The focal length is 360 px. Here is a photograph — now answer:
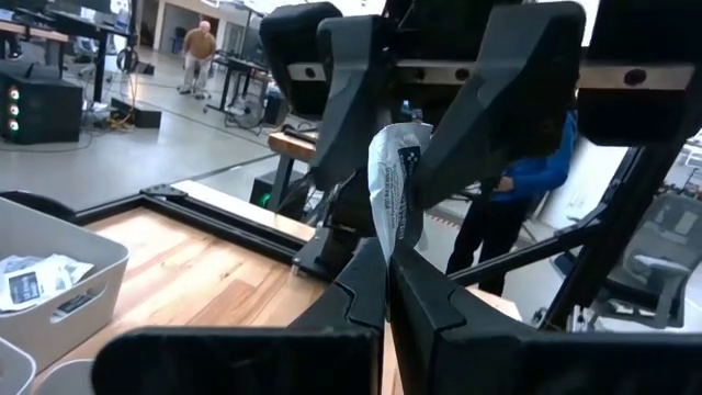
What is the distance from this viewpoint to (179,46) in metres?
4.761

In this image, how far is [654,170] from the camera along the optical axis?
447 millimetres

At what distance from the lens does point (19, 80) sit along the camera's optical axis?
2579 mm

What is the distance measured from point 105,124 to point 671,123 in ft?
14.025

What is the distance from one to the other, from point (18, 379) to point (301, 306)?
313 millimetres

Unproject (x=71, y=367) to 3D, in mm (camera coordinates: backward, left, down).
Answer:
(-240, 192, 114)

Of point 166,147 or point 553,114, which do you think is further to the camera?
point 166,147

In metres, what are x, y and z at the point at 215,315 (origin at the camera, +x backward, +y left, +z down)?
(-0.441, 0.172, 0.144)

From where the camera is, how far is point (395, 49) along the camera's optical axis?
0.557ft

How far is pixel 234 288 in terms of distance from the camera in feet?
1.657

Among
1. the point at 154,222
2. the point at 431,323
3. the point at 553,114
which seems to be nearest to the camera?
the point at 431,323

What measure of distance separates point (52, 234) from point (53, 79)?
3.326 meters

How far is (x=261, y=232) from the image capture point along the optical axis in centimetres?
66.4

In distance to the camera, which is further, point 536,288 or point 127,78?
point 127,78

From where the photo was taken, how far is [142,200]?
2.089ft

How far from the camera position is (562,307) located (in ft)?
1.733

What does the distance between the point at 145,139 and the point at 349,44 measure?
4112 mm

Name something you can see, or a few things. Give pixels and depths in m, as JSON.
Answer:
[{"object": "white packet", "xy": [391, 244], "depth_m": 0.095}]
